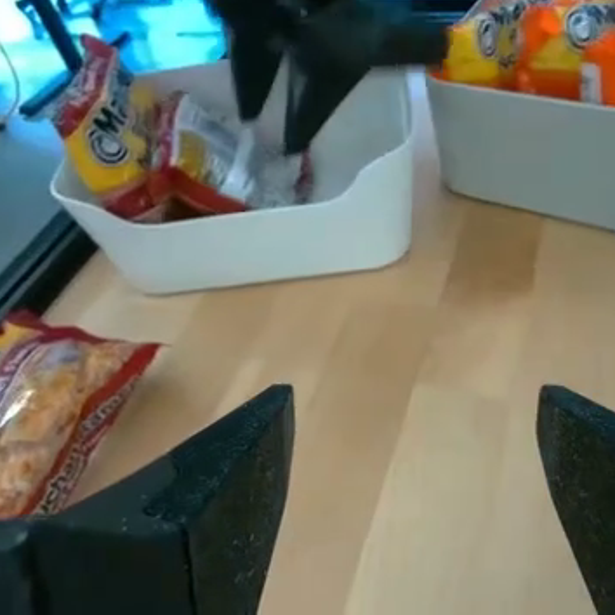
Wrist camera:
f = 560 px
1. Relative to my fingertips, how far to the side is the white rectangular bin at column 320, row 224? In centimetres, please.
left: 3.3
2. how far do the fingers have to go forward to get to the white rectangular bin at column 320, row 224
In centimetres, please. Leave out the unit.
20.4
